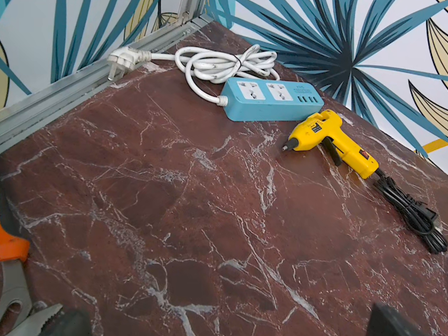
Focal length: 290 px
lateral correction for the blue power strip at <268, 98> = right
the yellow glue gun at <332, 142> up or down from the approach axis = down
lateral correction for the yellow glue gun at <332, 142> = right
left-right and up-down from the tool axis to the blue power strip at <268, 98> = 5.6 cm right, 3.2 cm down
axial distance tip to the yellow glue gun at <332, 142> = 31.7 cm
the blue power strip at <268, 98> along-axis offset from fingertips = 32.9 cm
